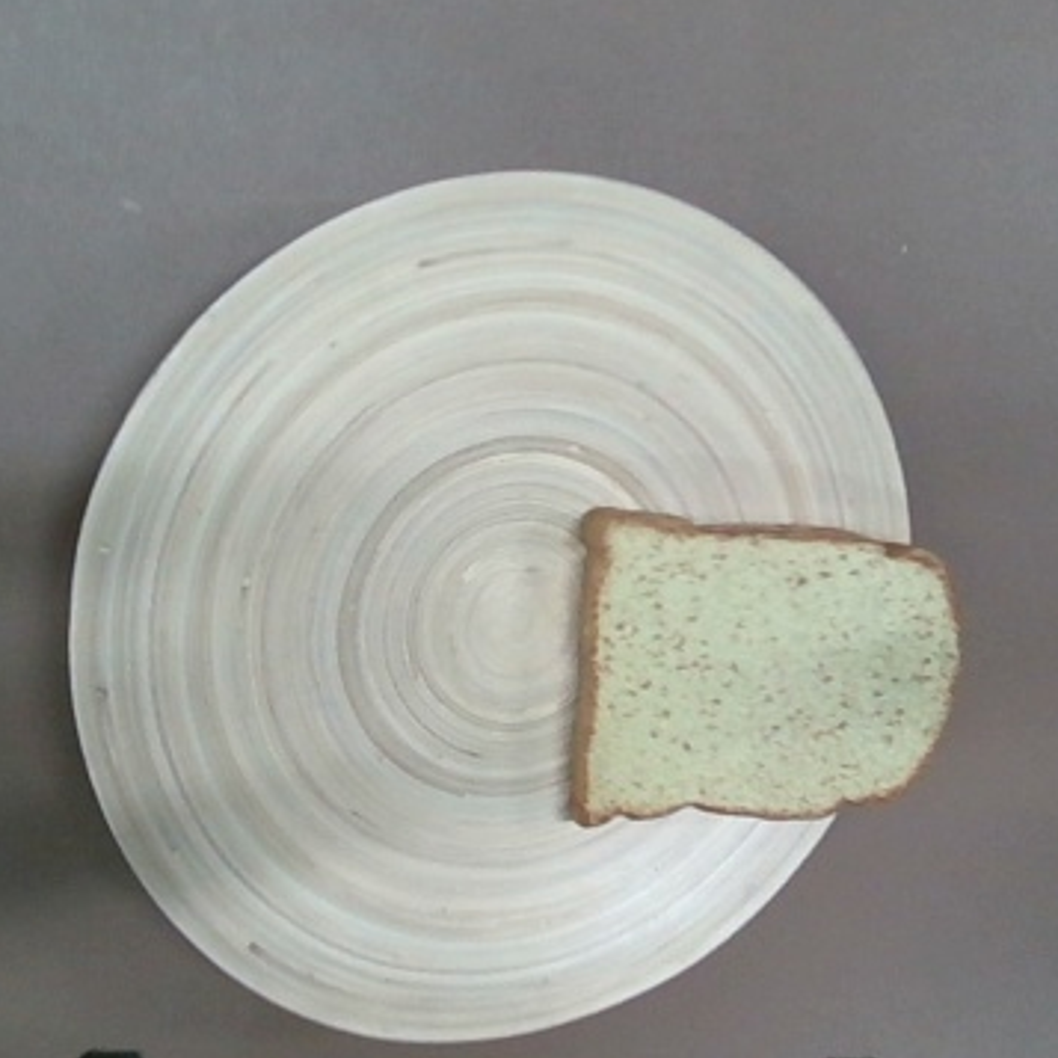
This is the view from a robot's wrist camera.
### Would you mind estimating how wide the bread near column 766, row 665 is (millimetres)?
The true width of the bread near column 766, row 665 is 141 millimetres.

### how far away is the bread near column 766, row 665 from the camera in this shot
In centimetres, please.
The bread near column 766, row 665 lies at roughly 42 centimetres from the camera.

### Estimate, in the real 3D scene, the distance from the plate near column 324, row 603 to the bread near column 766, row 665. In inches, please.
The distance of the plate near column 324, row 603 from the bread near column 766, row 665 is about 6 inches.

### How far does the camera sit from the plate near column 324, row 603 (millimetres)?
The plate near column 324, row 603 appears at a camera distance of 378 millimetres.

